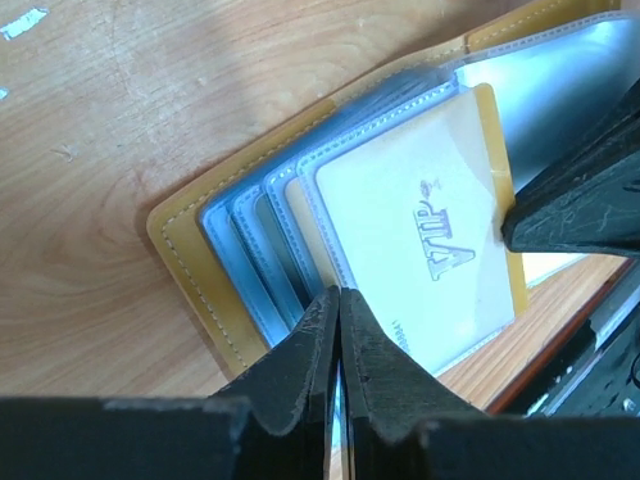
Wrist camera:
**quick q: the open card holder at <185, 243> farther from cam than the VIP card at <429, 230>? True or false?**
False.

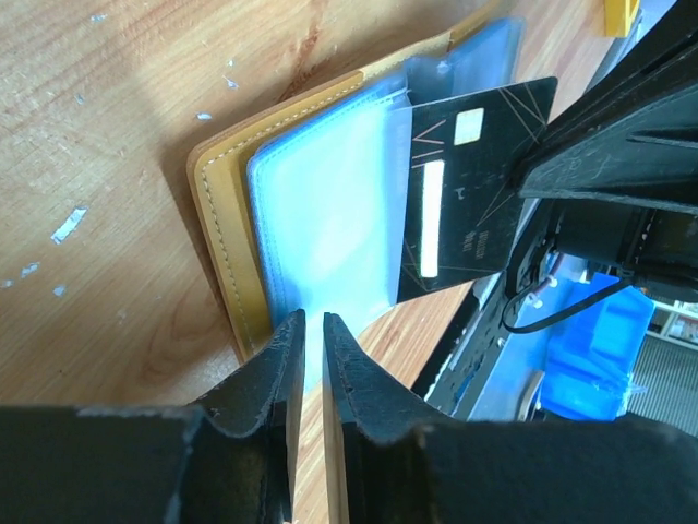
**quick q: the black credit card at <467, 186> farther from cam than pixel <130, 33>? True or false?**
True.

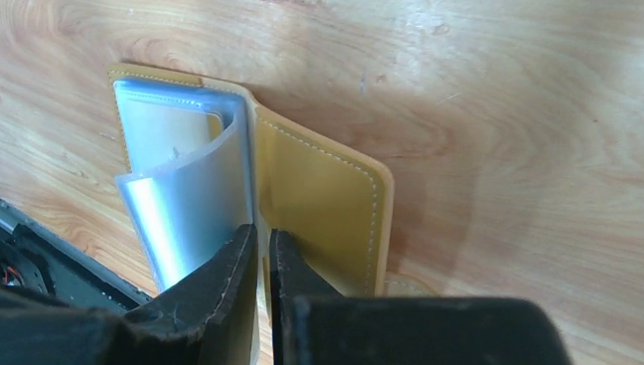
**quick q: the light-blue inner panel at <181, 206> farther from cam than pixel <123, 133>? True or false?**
False.

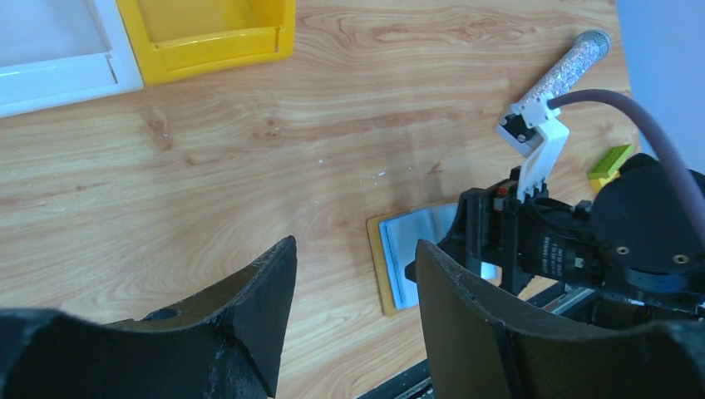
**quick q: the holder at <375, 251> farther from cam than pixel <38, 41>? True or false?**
True.

